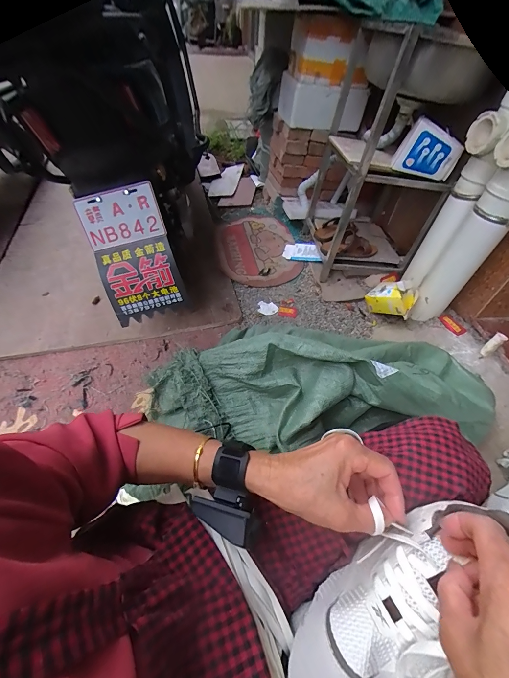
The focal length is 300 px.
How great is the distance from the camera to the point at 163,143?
0.87 meters

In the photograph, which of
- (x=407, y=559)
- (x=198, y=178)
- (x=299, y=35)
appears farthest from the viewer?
(x=198, y=178)

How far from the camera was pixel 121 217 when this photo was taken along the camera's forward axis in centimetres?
78.3

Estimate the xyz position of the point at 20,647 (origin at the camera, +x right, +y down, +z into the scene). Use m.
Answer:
(-0.119, 0.157, 0.153)

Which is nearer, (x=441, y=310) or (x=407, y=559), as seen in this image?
(x=407, y=559)

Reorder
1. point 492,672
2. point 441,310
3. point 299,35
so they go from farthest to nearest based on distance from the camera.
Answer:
1. point 299,35
2. point 441,310
3. point 492,672

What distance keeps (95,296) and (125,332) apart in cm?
20.9

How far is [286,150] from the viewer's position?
1334 mm

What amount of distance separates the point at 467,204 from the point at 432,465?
2.885ft

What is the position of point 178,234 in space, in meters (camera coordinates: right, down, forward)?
(-0.254, -0.349, 1.002)

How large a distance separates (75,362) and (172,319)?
324 mm

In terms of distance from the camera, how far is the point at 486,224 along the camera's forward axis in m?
0.81

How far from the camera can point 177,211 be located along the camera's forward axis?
3.486ft

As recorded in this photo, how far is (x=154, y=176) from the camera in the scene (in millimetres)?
906

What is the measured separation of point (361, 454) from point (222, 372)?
13.22 inches

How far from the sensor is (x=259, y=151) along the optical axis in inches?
68.16

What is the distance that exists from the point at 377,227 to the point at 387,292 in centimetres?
48.6

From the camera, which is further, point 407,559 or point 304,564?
point 304,564

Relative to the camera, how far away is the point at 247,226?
1.48 meters

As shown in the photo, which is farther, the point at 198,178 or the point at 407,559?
the point at 198,178

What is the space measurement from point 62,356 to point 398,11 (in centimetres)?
149.3

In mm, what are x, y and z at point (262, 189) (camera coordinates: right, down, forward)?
(45, -844, 1689)

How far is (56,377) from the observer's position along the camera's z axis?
0.90 metres
